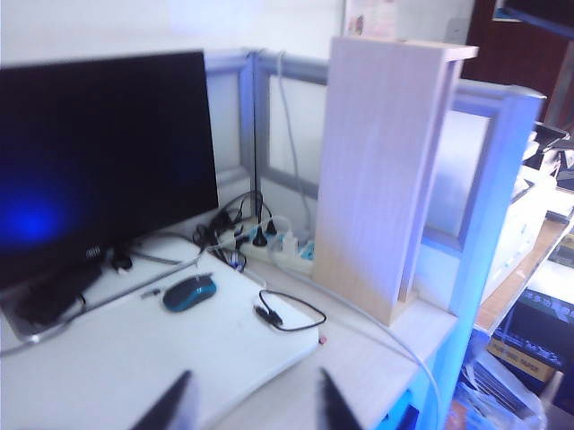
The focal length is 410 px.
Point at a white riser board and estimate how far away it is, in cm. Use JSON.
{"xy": [389, 90], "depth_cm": 63.7}
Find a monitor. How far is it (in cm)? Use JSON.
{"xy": [106, 148], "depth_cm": 67.9}
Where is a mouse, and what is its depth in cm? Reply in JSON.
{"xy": [192, 290], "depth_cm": 73.8}
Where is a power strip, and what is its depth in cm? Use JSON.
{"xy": [296, 257], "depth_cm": 94.1}
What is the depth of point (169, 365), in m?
0.625
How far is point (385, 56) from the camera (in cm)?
62.3
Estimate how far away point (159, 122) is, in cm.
73.0
